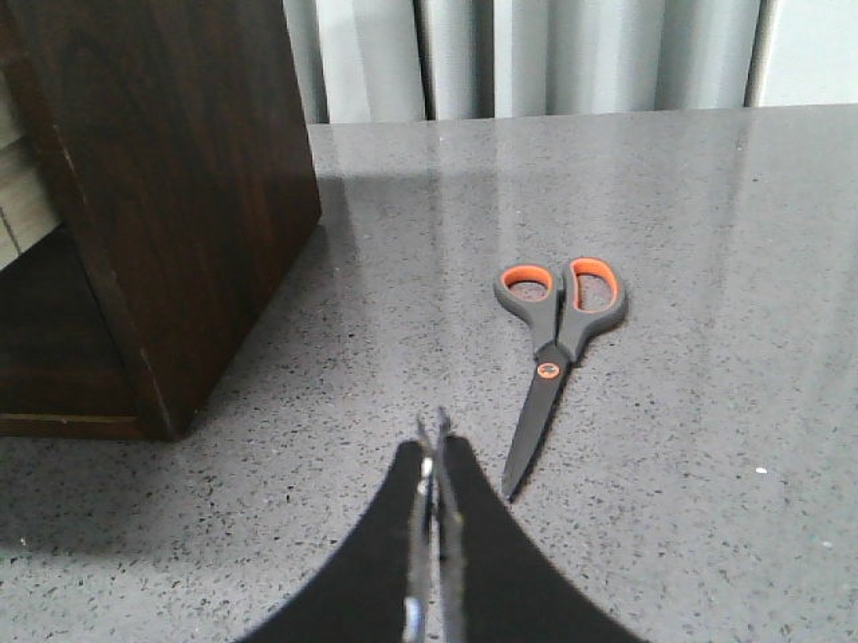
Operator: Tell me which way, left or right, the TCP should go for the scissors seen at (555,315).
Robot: Right.
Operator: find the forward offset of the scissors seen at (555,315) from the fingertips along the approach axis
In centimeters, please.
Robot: 24.6 cm ahead.
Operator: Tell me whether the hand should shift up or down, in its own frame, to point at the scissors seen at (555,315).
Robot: Go down.
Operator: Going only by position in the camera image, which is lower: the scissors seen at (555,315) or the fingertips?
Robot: The fingertips are lower in the camera image.
